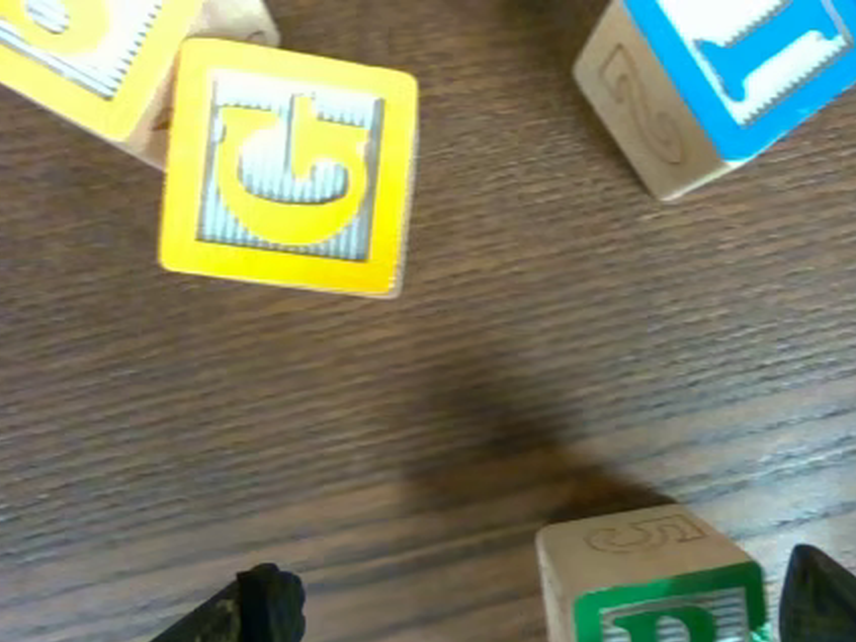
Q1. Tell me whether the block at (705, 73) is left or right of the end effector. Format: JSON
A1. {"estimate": "right"}

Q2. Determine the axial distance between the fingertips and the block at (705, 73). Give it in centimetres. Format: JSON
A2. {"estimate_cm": 3.2}

